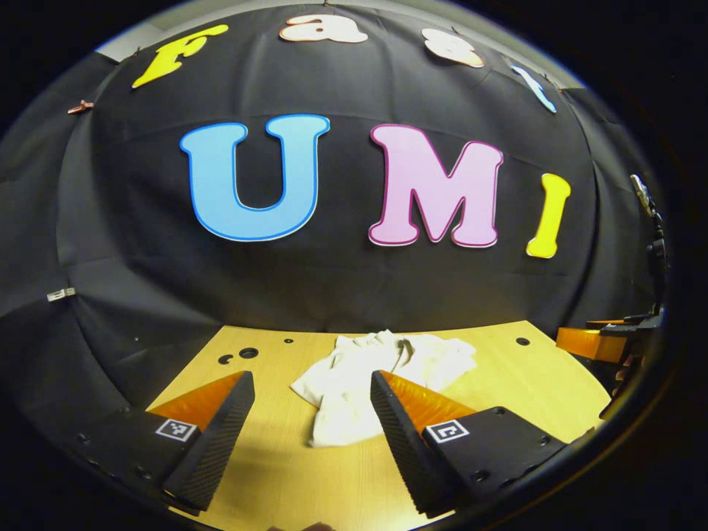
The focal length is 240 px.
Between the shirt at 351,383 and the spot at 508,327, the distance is 61.0 cm.
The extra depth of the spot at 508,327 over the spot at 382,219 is 19.0 cm.
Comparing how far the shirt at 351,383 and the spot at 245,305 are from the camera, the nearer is the shirt at 351,383.
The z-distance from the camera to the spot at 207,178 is 42.6 cm.
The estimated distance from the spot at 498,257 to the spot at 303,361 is 60.2 cm.
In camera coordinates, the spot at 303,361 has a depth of 53.6 cm.
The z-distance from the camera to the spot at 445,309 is 62.3 cm.
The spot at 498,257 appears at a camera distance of 56.3 cm.
